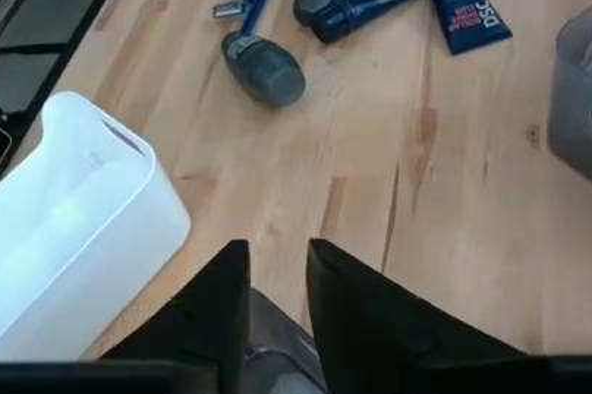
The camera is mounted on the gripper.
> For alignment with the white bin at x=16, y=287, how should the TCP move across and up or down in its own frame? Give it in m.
Left by 0.190 meters, down by 0.155 meters
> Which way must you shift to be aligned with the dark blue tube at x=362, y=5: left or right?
Right
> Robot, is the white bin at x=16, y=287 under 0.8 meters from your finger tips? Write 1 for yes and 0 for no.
1
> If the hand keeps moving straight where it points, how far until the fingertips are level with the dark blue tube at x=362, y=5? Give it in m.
Around 0.336 meters
